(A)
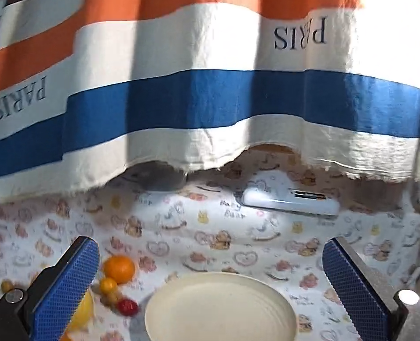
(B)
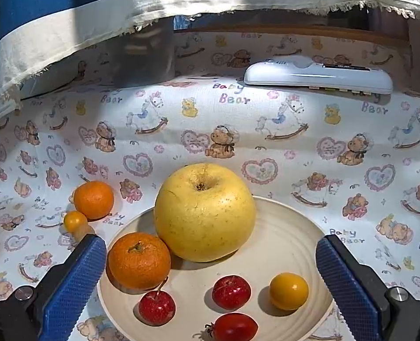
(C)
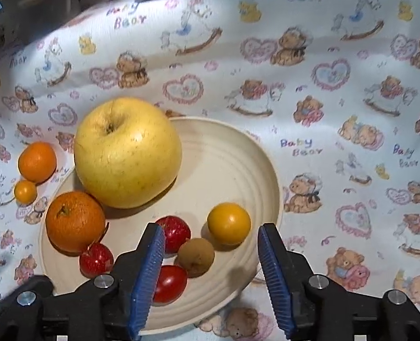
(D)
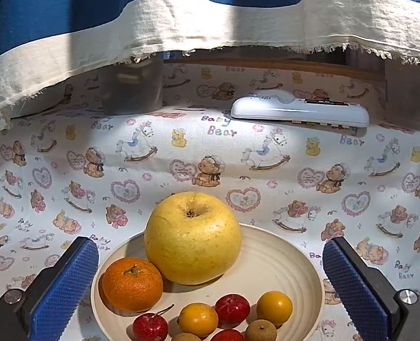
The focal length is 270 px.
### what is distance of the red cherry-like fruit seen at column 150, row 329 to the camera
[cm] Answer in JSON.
{"estimate_cm": 16.7}

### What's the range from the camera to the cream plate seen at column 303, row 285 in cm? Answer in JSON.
{"estimate_cm": 22.1}

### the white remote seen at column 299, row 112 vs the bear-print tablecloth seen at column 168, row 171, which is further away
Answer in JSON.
{"estimate": "bear-print tablecloth"}

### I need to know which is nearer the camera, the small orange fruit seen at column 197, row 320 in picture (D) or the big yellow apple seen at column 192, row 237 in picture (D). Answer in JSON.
{"estimate": "small orange fruit"}

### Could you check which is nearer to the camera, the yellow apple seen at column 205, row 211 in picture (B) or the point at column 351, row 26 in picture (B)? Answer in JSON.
{"estimate": "yellow apple seen at column 205, row 211 in picture (B)"}

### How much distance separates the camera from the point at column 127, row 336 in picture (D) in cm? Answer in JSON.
{"estimate_cm": 17.3}

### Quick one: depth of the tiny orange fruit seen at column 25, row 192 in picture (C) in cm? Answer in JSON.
{"estimate_cm": 24.6}

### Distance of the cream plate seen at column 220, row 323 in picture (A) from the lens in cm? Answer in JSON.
{"estimate_cm": 31.9}

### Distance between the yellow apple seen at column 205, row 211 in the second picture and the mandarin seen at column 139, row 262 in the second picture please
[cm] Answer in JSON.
{"estimate_cm": 6.3}

